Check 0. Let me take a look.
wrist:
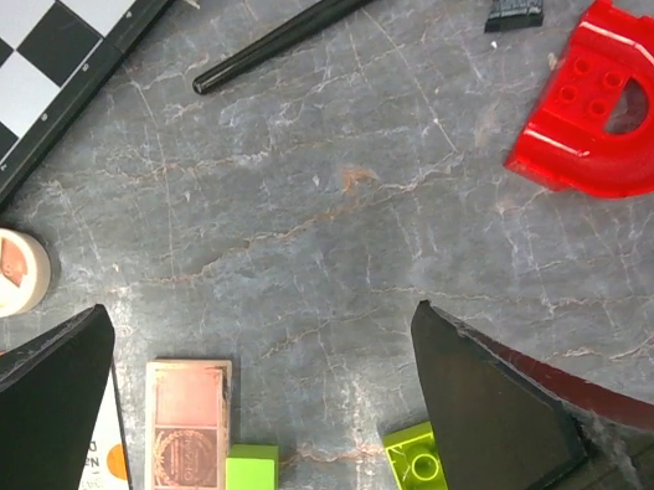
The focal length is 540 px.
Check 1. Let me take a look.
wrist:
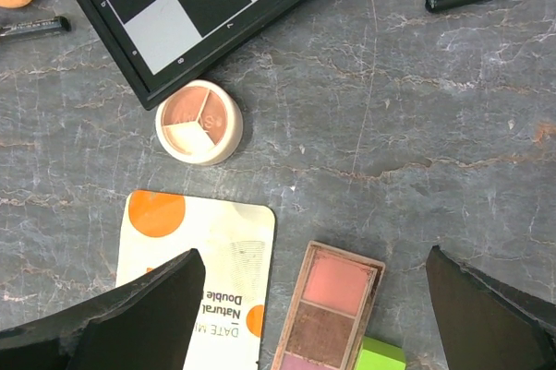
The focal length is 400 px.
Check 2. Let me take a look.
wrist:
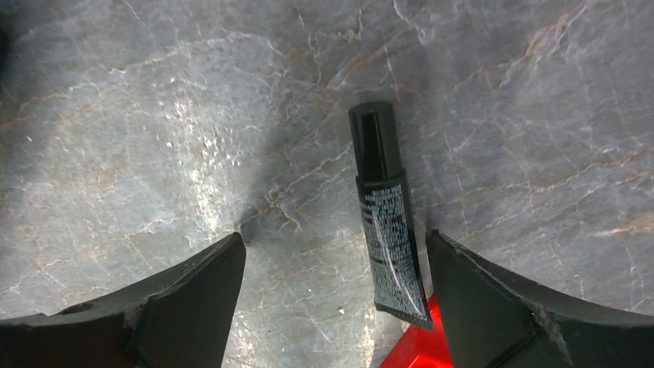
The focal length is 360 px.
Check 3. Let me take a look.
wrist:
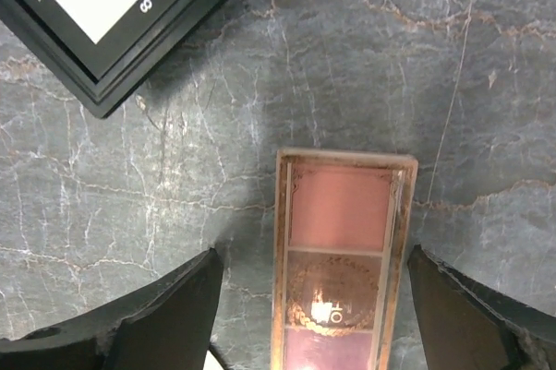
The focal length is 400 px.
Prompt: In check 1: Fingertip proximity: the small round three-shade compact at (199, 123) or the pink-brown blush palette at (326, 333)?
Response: the pink-brown blush palette

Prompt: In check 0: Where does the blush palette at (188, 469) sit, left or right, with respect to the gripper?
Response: left

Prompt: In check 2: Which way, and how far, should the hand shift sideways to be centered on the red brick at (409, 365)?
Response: 3.3 centimetres right

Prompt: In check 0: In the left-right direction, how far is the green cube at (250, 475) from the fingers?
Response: 0.6 centimetres left

